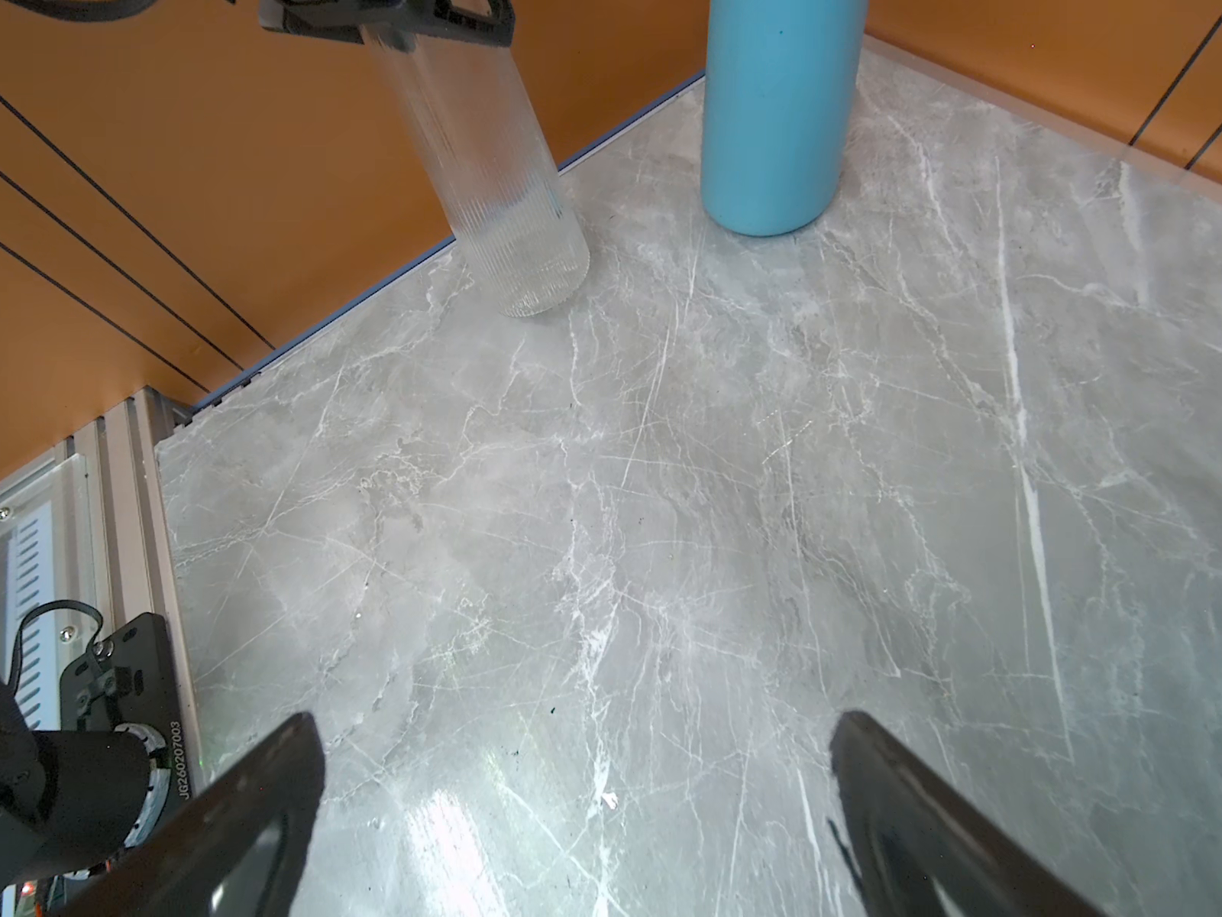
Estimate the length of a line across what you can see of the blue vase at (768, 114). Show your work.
Real size ≈ 9.1 cm
Edge pixels: (703, 110), (848, 121)
Size in pixels = √((848 - 703)² + (121 - 110)²) = 145 px
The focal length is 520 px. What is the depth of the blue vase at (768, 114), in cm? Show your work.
Depth = focal length × real size / size in pixels = 520 × 9.1 / 145 = 32.6 cm
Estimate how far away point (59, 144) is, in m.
0.338
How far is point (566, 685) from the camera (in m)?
0.283
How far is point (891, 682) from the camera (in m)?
0.252
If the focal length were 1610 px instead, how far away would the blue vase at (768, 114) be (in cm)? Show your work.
Depth = focal length × real size / size in pixels = 1610 × 9.1 / 145 = 101.0 cm
